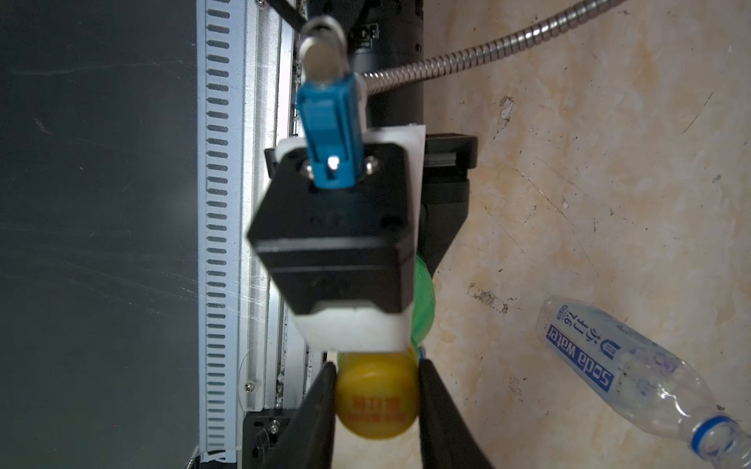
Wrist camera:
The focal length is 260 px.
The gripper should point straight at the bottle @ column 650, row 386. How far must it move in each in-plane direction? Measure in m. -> That's 0.205 metres right and 0.100 metres down.
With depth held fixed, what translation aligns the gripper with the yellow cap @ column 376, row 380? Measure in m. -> Slide 0.001 metres left and 0.013 metres up.
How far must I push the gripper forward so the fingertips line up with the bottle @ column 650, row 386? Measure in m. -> Approx. 0.068 metres.
